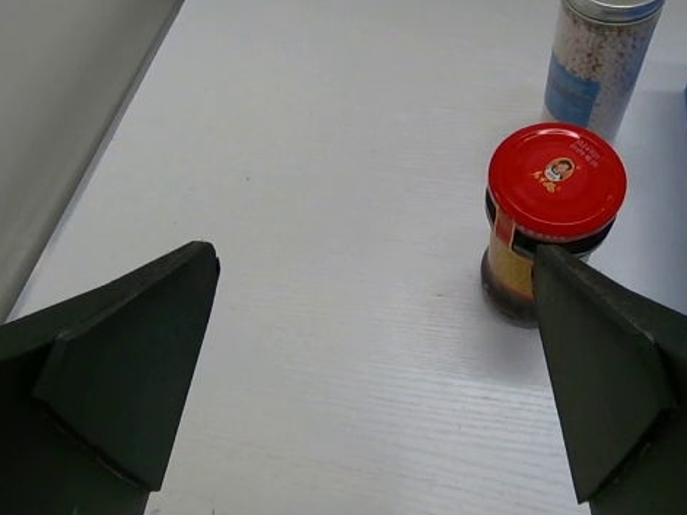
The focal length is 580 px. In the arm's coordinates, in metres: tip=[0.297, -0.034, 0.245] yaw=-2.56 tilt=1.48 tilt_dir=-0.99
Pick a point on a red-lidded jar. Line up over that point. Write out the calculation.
Red-lidded jar: pixel (556, 178)
Going straight down, the gripper lands at: (409, 438)
Error right in the picture ≈ 0.079 m
Error up in the picture ≈ 0.091 m
Picture right, in the arm's axes = (cos(yaw), sin(yaw)) = (cos(-2.56), sin(-2.56)) = (-0.836, -0.549)
Picture up, in the arm's axes = (-sin(yaw), cos(yaw)) = (0.549, -0.836)
Move = error right * picture right + error up * picture up = 0.079 * (-0.836, -0.549) + 0.091 * (0.549, -0.836) = (-0.016, -0.119) m
Goal = tip + move = (0.297, -0.034) + (-0.016, -0.119) = (0.281, -0.153) m
Distance to move = sqrt((-0.016)^2 + (-0.119)^2) = 0.120 m
Lined up already (within 0.02 m)? 0.120 >= 0.02, so no
